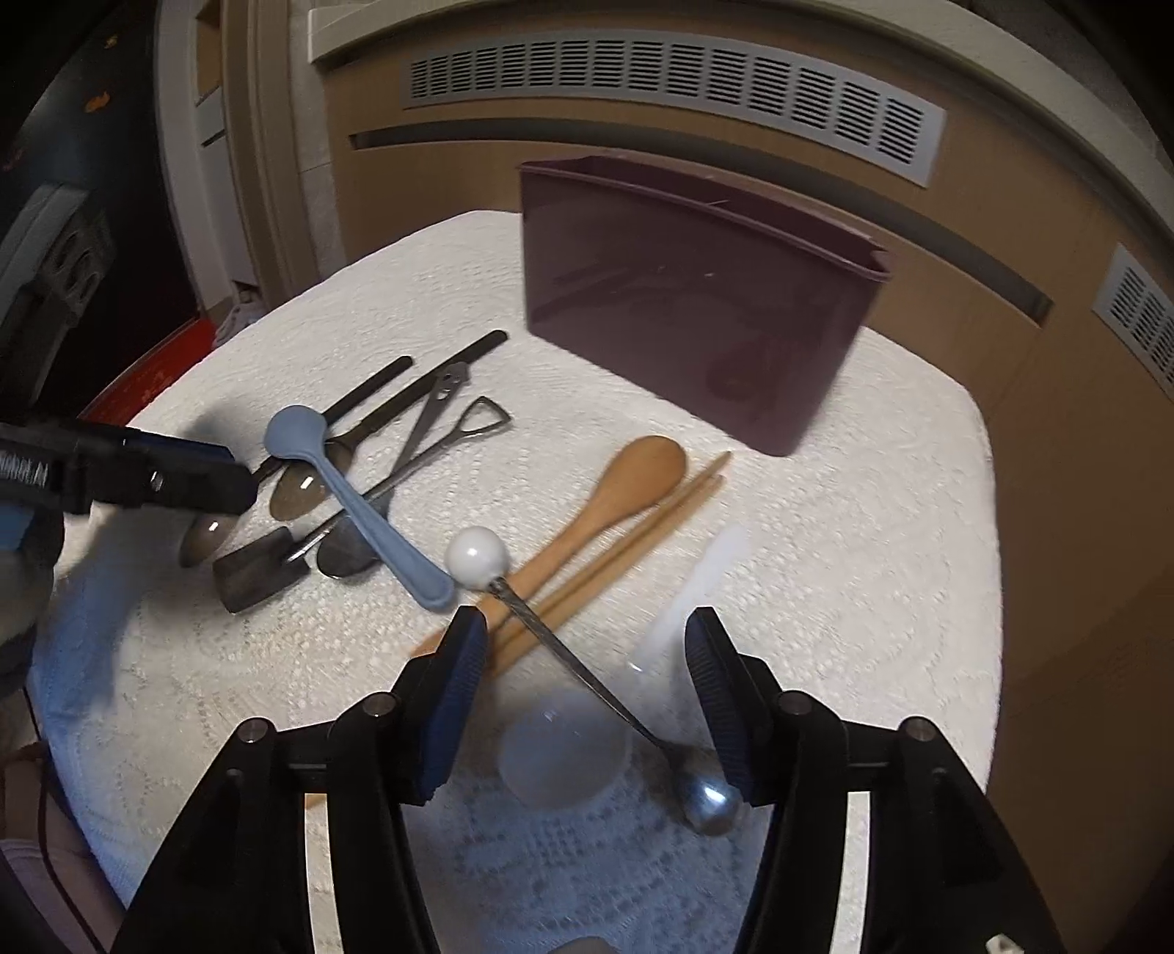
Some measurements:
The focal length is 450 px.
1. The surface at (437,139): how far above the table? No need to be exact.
Its height is 0.09 meters.
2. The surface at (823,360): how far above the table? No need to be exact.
Its height is 0.06 meters.
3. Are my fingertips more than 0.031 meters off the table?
No.
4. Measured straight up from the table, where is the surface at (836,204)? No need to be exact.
Its height is 0.09 meters.
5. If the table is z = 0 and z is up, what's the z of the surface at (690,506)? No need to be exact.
Its height is 0.00 meters.
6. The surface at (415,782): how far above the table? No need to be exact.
It's 0.06 meters up.
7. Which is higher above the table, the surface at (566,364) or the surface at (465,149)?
The surface at (465,149) is higher.
